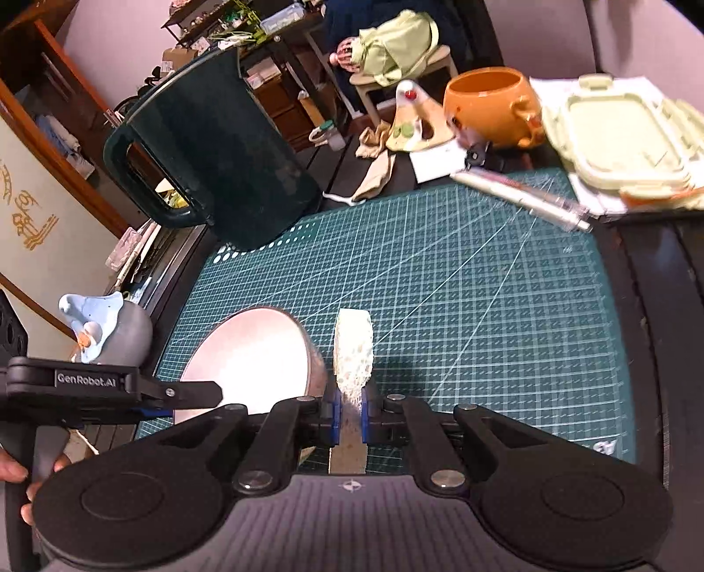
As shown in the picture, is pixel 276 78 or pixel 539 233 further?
pixel 276 78

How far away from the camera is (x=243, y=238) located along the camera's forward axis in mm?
376

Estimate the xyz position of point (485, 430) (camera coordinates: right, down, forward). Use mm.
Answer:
(33, 30, 72)

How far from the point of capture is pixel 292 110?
1586 mm

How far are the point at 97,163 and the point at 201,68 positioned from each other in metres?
2.948

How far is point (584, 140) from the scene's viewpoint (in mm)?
217

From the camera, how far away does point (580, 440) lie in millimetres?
137

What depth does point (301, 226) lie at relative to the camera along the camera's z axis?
0.367 m

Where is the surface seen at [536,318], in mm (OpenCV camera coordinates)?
(119, 7, 188)

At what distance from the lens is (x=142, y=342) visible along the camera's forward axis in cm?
36.0

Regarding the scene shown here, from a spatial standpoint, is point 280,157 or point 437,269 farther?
point 280,157

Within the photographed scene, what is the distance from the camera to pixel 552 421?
151 millimetres

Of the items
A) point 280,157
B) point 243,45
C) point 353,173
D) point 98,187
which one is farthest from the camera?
point 98,187

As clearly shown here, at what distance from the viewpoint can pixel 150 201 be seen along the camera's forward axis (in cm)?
34.8

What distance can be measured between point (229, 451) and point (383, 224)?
269 mm

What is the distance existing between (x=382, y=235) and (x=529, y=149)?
186 millimetres

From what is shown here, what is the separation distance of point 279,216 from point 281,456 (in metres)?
0.335

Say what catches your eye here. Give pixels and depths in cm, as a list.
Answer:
- orange mug (488, 106): 24.7 cm
- pen (518, 197): 23.6 cm
- grey-blue figurine (110, 334): 31.8 cm
- thin white sponge (353, 347): 13.5 cm
- bowl (251, 356): 20.6 cm
- tall dark green jug (211, 158): 29.9 cm
